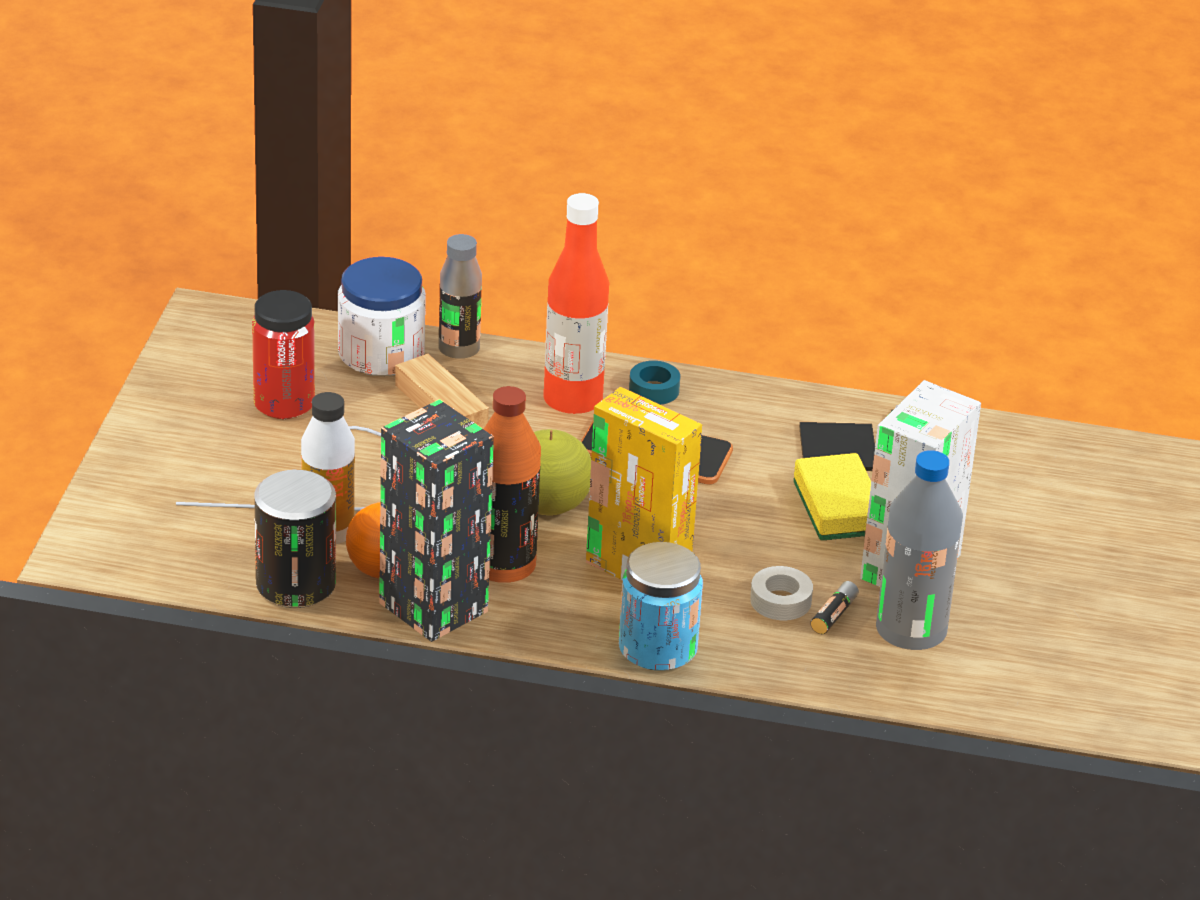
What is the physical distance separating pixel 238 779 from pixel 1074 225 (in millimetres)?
2707

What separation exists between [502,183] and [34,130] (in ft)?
2.463

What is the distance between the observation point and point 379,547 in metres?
3.158

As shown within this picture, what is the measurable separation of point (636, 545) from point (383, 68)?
2.584 meters

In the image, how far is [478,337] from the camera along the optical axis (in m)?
3.497

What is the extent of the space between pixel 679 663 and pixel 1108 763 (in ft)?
1.623

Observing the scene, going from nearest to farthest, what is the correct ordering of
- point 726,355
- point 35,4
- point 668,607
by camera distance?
point 668,607
point 726,355
point 35,4

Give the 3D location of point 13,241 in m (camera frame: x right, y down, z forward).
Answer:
(-0.884, -0.314, 5.166)

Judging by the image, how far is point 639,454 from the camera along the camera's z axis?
3.121 metres

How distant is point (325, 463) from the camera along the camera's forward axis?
318.2cm

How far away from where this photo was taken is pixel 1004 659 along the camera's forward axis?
3147 mm

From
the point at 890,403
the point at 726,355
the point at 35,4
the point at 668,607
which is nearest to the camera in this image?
the point at 668,607

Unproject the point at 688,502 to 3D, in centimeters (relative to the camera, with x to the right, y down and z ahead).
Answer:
(8.1, 4.8, 315.1)

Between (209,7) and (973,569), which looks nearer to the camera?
(973,569)

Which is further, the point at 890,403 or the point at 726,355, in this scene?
the point at 726,355

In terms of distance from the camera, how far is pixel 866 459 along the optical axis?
3379mm

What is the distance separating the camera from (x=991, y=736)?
120.50 inches

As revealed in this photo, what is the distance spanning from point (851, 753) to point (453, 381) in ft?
2.624

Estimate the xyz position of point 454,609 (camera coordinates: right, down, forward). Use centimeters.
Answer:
(-13.3, 14.6, 313.0)

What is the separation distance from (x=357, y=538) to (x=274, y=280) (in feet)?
5.567

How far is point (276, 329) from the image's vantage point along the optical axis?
10.929 feet

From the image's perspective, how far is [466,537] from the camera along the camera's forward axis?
10.143 feet
